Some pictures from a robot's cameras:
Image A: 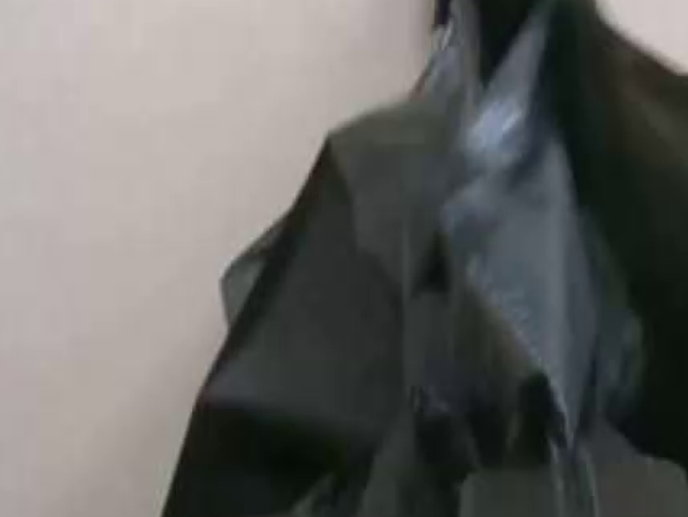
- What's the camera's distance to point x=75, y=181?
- About 13.2 inches
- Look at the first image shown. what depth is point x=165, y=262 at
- About 13.5 inches
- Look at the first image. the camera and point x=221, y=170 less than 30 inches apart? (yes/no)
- Yes
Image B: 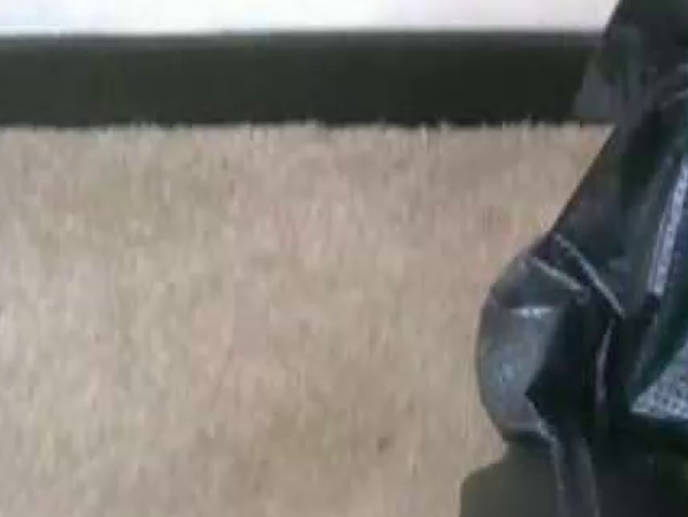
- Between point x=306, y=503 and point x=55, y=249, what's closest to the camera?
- Point x=306, y=503
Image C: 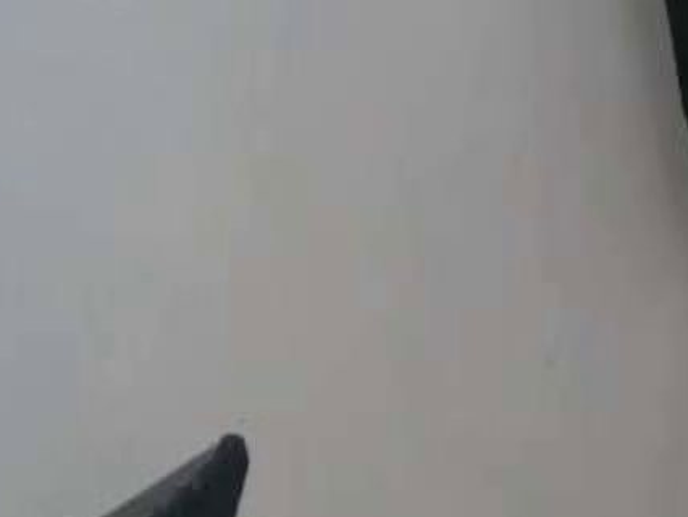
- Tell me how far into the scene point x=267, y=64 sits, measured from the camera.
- About 21.4 inches
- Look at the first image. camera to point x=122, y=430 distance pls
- About 13.4 inches
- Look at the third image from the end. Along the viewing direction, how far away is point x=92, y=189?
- About 13.2 inches
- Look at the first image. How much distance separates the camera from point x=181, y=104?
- About 13.5 inches
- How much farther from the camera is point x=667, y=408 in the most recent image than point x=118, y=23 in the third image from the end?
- 7.6 inches
